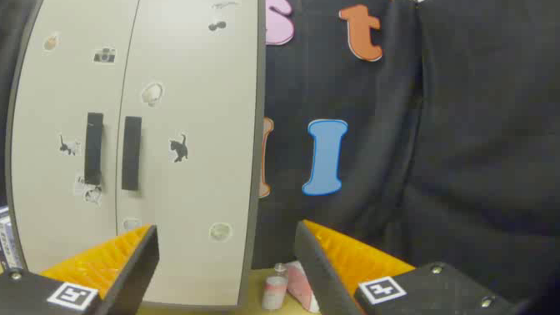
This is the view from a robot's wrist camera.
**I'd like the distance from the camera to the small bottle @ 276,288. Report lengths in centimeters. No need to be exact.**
71

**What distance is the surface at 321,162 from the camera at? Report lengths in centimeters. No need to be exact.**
107

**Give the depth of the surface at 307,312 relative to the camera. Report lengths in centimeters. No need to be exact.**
72

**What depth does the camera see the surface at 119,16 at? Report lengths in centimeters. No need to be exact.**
39

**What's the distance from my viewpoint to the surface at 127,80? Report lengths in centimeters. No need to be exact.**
41

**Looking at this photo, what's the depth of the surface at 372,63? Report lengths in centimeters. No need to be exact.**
106

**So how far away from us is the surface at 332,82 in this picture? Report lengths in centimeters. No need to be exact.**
103

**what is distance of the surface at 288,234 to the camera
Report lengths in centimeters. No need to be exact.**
110

